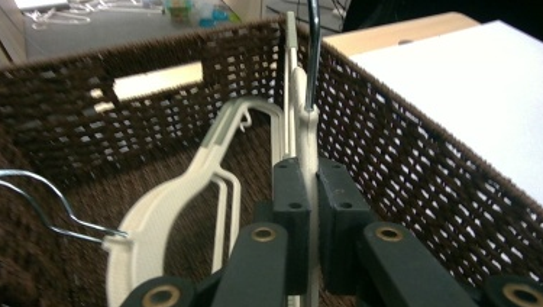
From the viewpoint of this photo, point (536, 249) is 7.0 inches away.
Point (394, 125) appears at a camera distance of 9.5 inches.
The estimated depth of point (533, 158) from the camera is 15.1 inches.
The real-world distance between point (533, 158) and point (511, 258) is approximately 10.6 inches.
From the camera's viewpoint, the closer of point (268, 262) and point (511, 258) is point (268, 262).
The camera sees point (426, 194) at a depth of 9.4 inches.
